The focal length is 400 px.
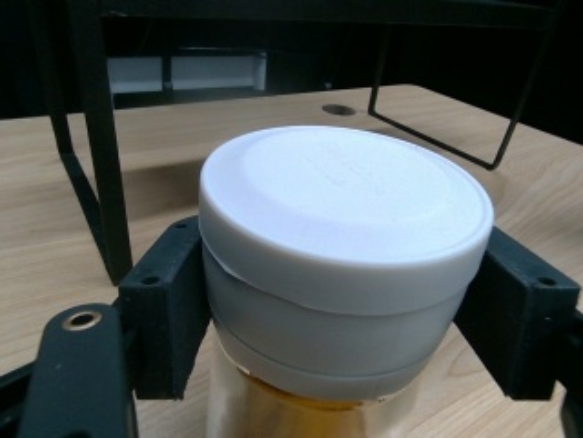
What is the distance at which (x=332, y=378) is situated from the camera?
68 millimetres

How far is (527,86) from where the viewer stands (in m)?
0.350

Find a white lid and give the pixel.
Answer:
(347,187)

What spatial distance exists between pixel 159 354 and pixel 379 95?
588mm

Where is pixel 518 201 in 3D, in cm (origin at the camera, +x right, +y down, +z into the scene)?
(20.0, -1.5, 34.8)

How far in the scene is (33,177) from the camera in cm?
27.7

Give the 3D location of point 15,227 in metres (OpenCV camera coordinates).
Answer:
(-0.164, 0.005, 0.231)

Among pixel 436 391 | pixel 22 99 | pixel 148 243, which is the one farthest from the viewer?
pixel 22 99

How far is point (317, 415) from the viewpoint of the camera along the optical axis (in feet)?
0.235

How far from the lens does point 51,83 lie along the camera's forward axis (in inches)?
11.26

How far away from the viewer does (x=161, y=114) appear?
16.61 inches

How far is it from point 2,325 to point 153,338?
15.3 centimetres

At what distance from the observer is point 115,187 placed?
184mm

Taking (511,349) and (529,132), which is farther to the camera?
(529,132)

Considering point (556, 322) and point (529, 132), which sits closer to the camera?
point (556, 322)

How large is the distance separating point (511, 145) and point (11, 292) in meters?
0.507

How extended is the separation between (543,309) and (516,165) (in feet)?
1.338

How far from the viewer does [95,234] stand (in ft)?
0.744
